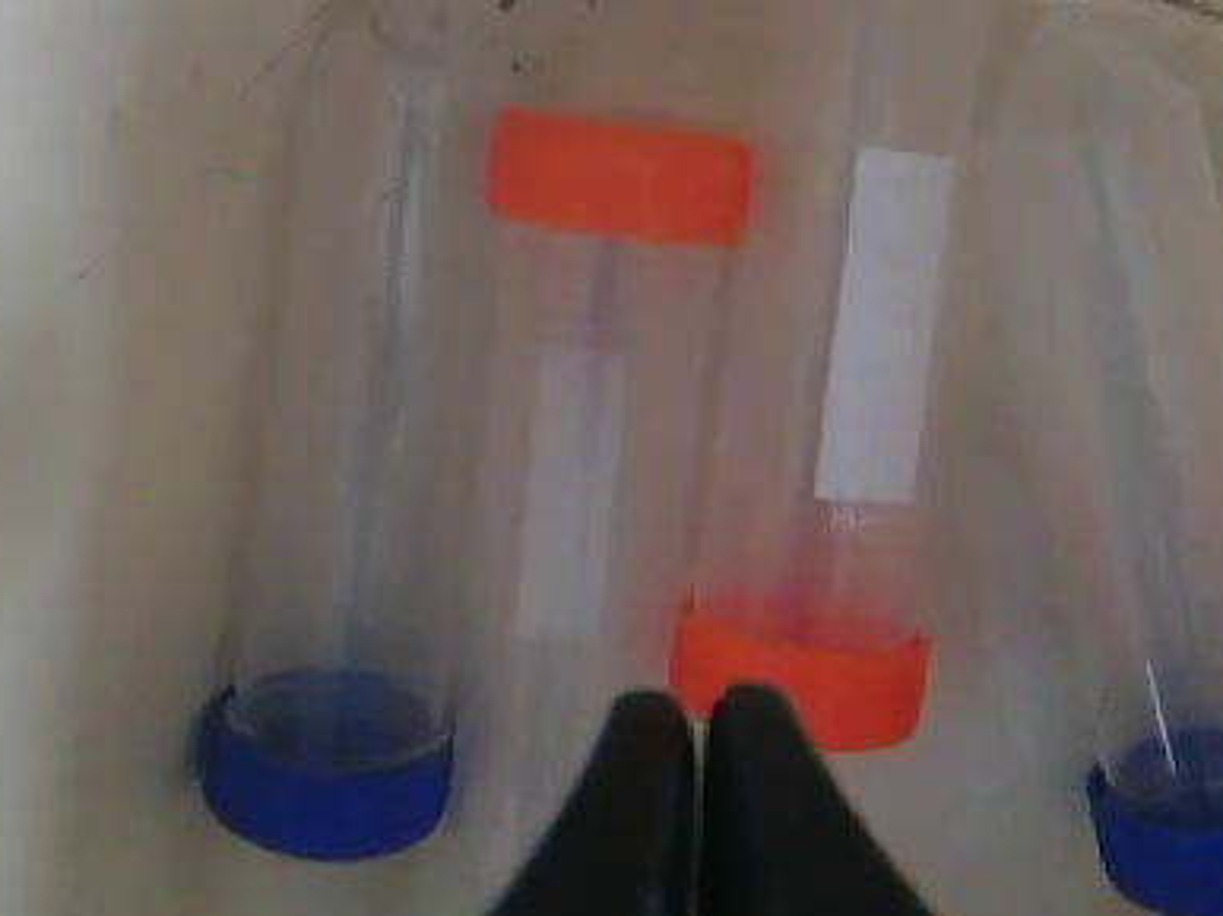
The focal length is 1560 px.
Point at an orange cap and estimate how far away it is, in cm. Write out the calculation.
Position in the image: (660, 185)
Endpoints: (492, 160), (749, 197)
Span in pixels = √((749 - 492)² + (197 - 160)²) = 260 px
Actual span ≈ 3.4 cm
Distance from the camera = focal length × actual span / span in pixels = 1560 × 3.4 / 260 = 20.4 cm
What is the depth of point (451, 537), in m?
0.228
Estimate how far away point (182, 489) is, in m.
0.197
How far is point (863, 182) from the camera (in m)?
0.215
